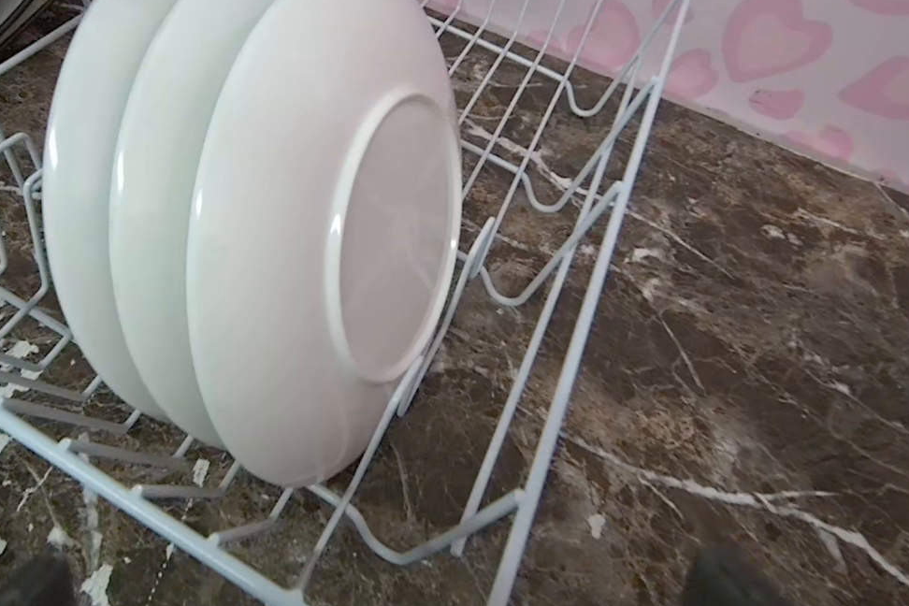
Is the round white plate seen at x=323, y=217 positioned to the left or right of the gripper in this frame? Left.
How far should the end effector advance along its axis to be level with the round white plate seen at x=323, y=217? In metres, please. ~0.123 m.
